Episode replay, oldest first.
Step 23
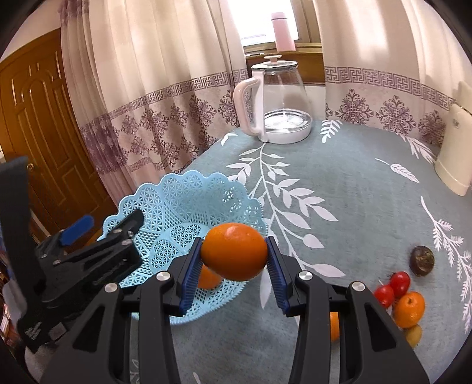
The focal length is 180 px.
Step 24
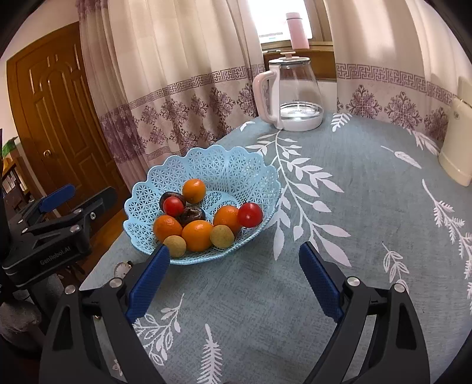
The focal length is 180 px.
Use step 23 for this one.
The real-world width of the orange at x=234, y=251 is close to 39 millimetres.
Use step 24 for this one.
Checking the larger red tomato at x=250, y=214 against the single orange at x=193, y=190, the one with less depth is the larger red tomato.
